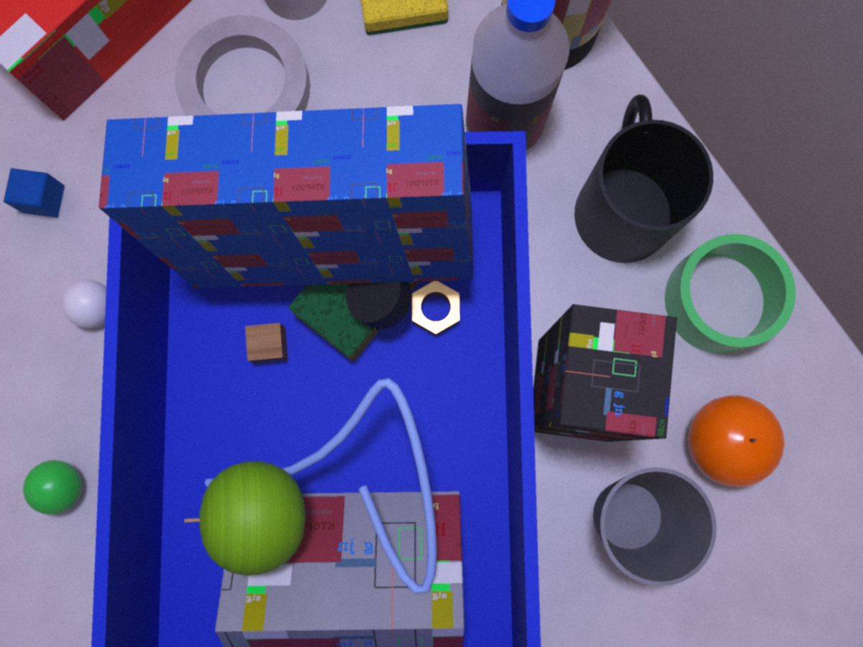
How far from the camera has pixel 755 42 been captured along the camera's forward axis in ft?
3.315

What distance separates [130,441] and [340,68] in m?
0.365

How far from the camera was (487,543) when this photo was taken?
704 millimetres

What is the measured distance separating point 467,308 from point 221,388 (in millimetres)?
216

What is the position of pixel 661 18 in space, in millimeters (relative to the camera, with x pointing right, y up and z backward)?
(308, 407, -1161)

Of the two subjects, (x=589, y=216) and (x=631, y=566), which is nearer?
(x=631, y=566)

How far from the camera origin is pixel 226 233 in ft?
1.820

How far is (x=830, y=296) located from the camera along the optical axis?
1200 millimetres

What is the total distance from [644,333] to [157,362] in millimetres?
387

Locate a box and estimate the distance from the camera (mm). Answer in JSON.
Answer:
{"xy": [354, 580], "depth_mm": 632}

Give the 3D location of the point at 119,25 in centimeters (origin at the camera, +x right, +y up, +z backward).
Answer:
(-25.9, 24.7, -72.2)

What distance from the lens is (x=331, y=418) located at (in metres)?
0.719

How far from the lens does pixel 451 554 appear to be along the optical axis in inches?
25.35

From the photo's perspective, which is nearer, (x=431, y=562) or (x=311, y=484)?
(x=431, y=562)

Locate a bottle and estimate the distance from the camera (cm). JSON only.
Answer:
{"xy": [516, 69], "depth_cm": 59.3}

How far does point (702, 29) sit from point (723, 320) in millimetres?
522

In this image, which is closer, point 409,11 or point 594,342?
point 594,342

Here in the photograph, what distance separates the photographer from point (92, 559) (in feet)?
2.315

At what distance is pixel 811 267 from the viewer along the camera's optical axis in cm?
119.9
